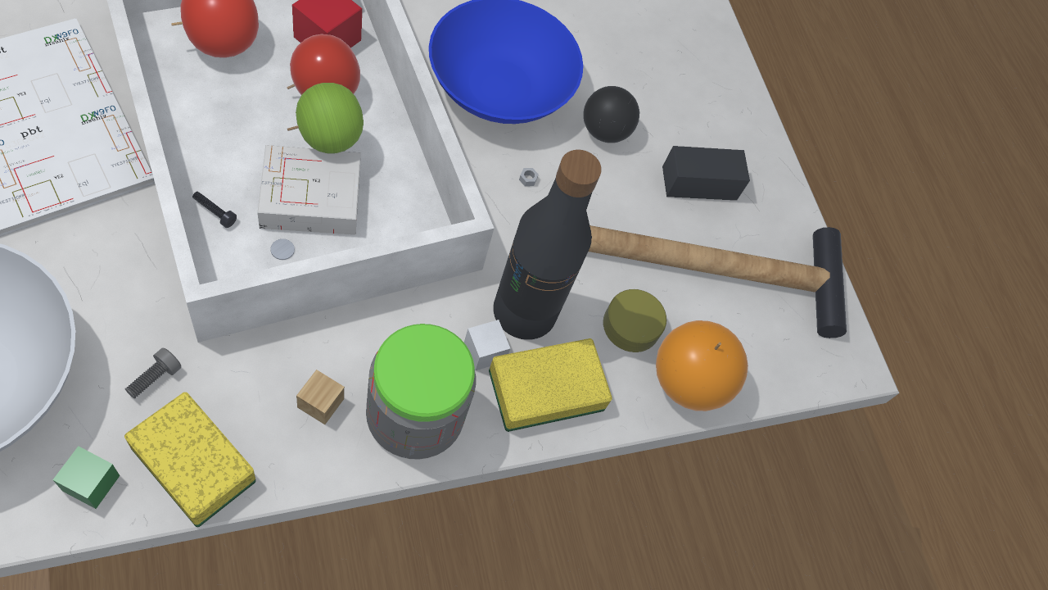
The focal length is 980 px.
Operator: I need to know which is nearer the camera, the sponge at (x=549, y=384) or point (x=100, y=7). Answer in a sentence.
Robot: Of point (x=100, y=7) and the sponge at (x=549, y=384), the one nearer the lens is the sponge at (x=549, y=384).
Operator: Estimate how far point (x=787, y=15) lies from the cube at (x=327, y=20) in the physical scene. Give it in inches. Answer in a sentence.
Robot: The distance separating the cube at (x=327, y=20) and point (x=787, y=15) is roughly 69.9 inches.
Operator: From this vantage point, how far off is the cube at (x=327, y=20) (inches)? Answer in a sentence.
Robot: The cube at (x=327, y=20) appears at a camera distance of 37.5 inches.
Operator: camera-to-point (x=787, y=15) minus camera-to-hammer at (x=746, y=267) (inches)? Answer in a sentence.
Robot: The difference in camera distance, point (x=787, y=15) minus the hammer at (x=746, y=267), is 59.5 inches.
Operator: In three-dimensional space, how far apart are the sponge at (x=549, y=384) and the hammer at (x=746, y=267) (inches)? Answer in a sentence.
Robot: The estimated distance from the hammer at (x=746, y=267) to the sponge at (x=549, y=384) is 9.4 inches.
Operator: Do you think point (x=754, y=122) or point (x=630, y=407) is closer to the camera? Answer in a sentence.
Robot: Checking point (x=754, y=122) against point (x=630, y=407), the one with less depth is point (x=630, y=407).
